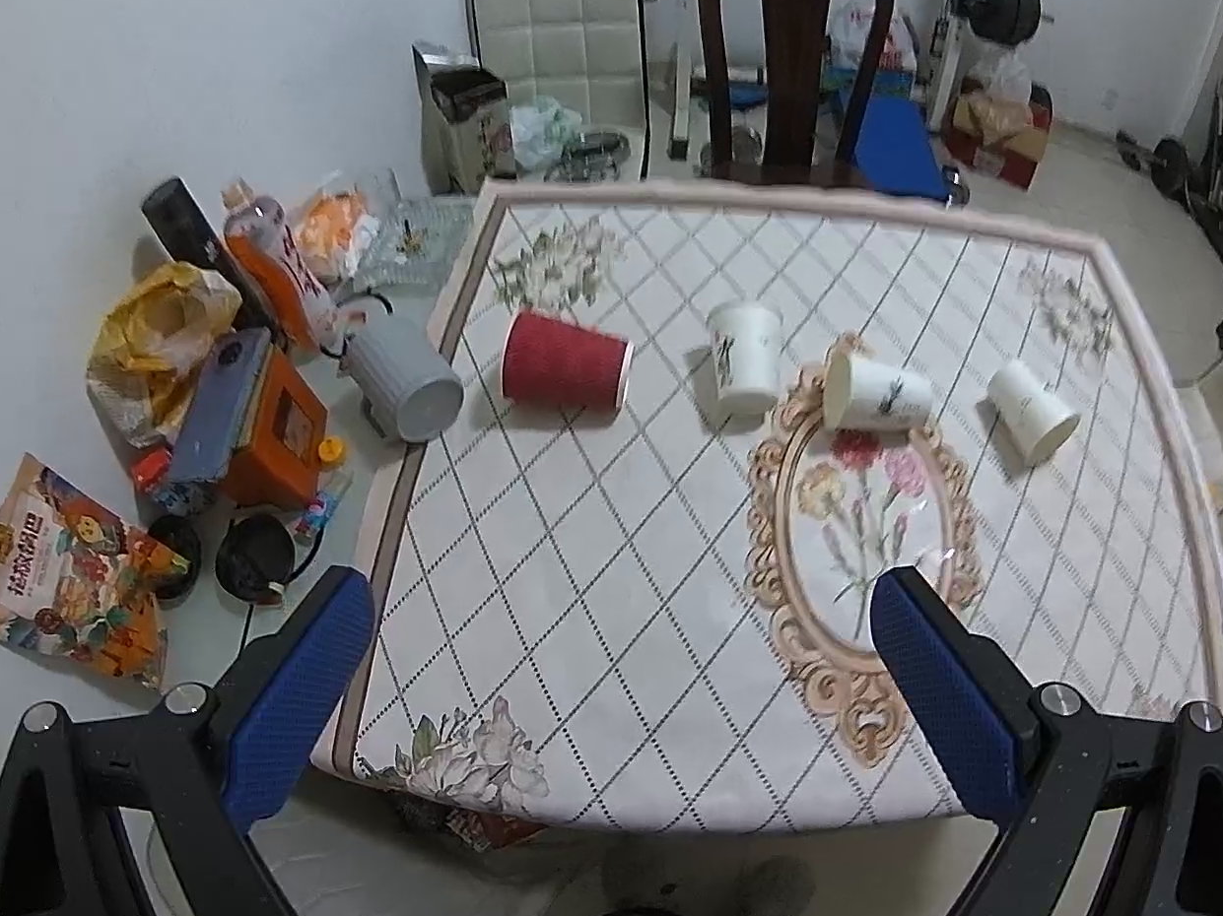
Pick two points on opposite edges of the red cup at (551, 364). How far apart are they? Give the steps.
Actual span ≈ 11.3 cm
Endpoints: (500, 355), (628, 378)
Apparent span = sqrt((628 - 500)^2 + (378 - 355)^2) = 130 px
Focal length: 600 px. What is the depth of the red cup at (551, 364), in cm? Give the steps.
Depth = focal length * actual span / apparent span = 600 * 11.3 / 130 = 52.2 cm
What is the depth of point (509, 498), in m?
0.529
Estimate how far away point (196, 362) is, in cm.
48.5
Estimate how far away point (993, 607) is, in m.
0.429
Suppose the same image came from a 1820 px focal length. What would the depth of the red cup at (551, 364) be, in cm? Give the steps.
Depth = focal length * actual span / apparent span = 1820 * 11.3 / 130 = 158.2 cm
